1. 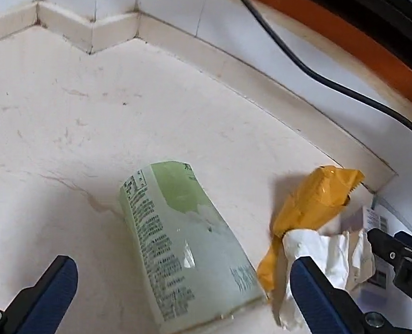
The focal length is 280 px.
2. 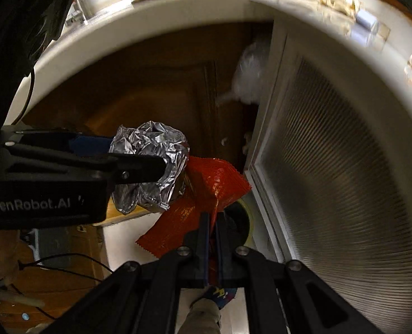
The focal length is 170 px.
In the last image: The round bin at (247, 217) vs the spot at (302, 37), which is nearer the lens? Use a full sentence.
Between the round bin at (247, 217) and the spot at (302, 37), the one more in the foreground is the spot at (302, 37).

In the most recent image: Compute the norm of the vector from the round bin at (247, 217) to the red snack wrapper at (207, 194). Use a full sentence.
The segment joining the round bin at (247, 217) and the red snack wrapper at (207, 194) has a length of 45.4 cm.

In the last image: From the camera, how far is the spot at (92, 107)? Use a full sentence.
In camera coordinates, the spot at (92, 107) has a depth of 19.1 cm.

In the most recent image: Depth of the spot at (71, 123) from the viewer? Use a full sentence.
The estimated depth of the spot at (71, 123) from the camera is 19.6 cm.

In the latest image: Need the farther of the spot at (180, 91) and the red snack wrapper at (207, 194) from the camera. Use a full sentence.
Checking the spot at (180, 91) against the red snack wrapper at (207, 194), the farther from the camera turns out to be the spot at (180, 91).

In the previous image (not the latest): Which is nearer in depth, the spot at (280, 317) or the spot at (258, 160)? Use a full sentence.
Looking at the spot at (280, 317) and the spot at (258, 160), what sits nearer the lens is the spot at (280, 317).

